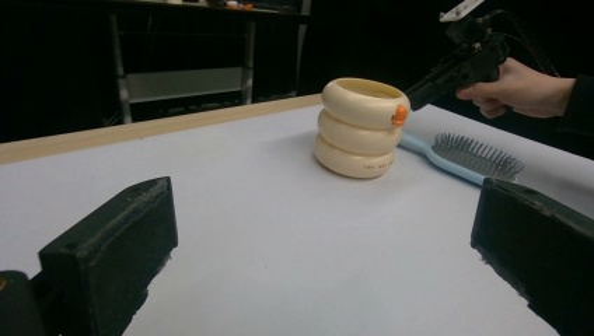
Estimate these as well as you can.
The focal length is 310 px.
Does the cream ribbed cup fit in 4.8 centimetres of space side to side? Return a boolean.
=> False
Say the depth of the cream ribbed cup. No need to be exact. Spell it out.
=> Thirty-two centimetres.
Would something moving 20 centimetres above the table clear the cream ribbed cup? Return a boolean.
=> True
